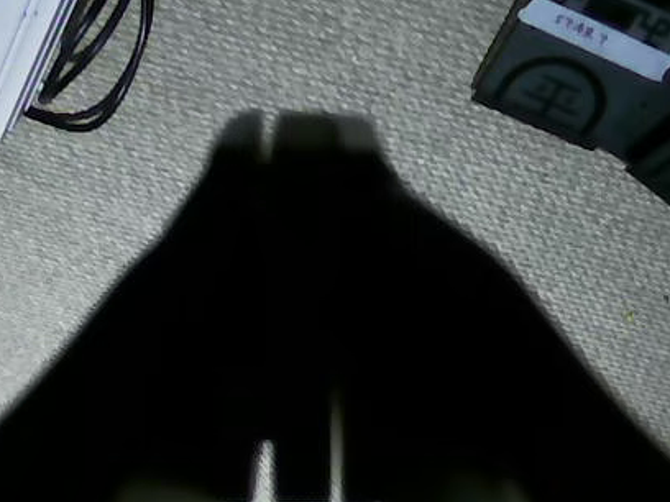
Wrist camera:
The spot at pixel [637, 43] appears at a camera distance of 57.6 centimeters.
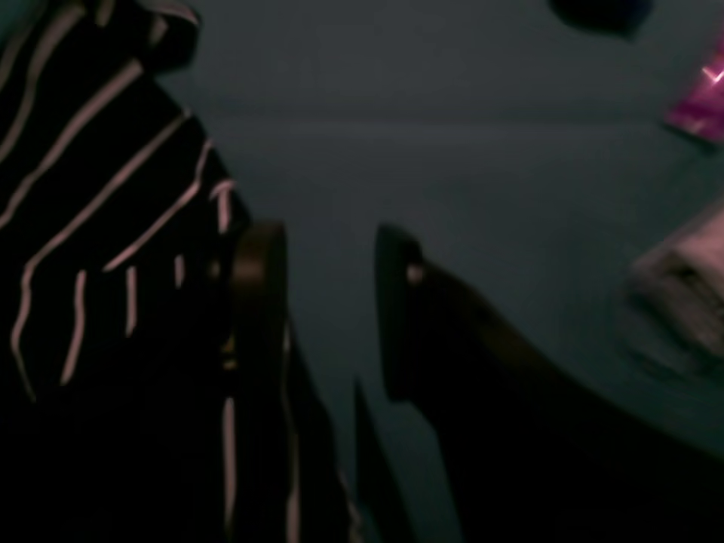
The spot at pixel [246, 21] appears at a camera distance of 21.4 centimeters.
